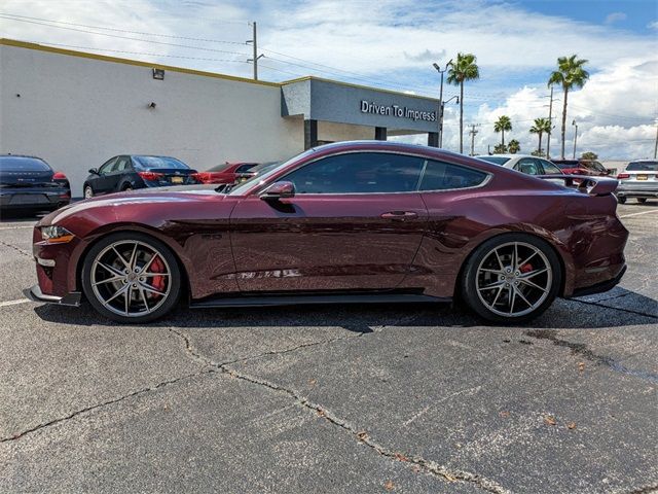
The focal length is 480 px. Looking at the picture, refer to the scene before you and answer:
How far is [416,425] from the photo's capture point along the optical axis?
2.37m

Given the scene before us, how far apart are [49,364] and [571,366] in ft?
10.8

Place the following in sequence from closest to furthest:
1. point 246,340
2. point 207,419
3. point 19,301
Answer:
point 207,419
point 246,340
point 19,301

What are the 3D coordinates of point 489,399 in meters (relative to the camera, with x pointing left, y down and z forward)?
(-0.89, 0.84, 2.64)

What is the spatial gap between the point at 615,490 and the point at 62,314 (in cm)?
386

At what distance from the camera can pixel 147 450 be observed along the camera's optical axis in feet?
7.05

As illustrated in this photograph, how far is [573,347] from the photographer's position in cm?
339

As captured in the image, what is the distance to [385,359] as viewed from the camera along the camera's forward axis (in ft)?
10.2

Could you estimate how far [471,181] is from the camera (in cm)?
392

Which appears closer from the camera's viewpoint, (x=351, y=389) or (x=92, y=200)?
(x=351, y=389)

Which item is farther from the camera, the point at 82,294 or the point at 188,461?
the point at 82,294

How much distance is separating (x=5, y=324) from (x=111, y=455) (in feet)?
7.10

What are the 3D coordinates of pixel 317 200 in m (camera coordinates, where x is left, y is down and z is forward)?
(0.09, -0.36, 3.71)

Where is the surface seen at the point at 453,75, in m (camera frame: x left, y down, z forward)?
(-10.79, -14.78, 41.31)

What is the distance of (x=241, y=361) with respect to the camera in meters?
3.06

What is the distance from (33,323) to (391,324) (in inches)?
108

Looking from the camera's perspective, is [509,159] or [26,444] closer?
[26,444]

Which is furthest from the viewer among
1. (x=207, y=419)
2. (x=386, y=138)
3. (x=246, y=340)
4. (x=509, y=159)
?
(x=386, y=138)

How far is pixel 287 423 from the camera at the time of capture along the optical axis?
2.38m

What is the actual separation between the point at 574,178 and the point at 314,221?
2527mm

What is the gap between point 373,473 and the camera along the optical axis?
201 centimetres

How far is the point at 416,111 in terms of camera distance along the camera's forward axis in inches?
1074

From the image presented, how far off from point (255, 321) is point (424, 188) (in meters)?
1.71
